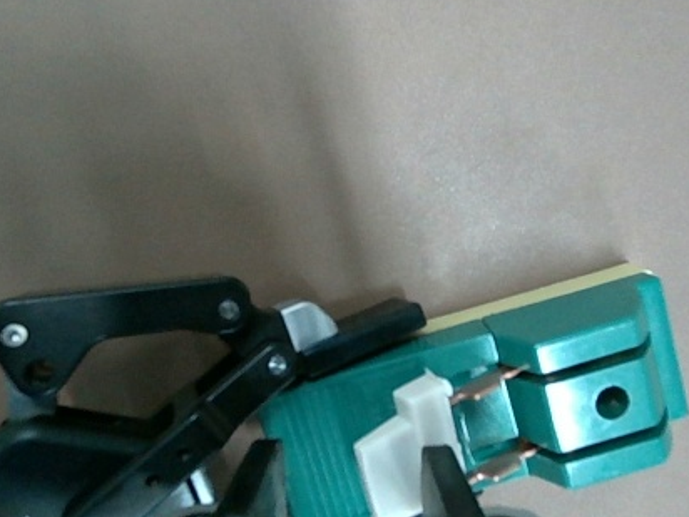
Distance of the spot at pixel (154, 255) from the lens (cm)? About 20.1 cm
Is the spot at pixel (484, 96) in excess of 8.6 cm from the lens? Yes
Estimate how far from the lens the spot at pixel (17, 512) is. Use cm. About 15.2 cm
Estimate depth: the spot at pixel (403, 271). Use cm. About 20.1 cm
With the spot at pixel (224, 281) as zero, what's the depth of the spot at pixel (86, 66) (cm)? About 3.0 cm
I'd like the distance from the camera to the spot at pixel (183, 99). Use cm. About 19.5 cm
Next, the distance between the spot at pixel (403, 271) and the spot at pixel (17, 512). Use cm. About 11.7 cm
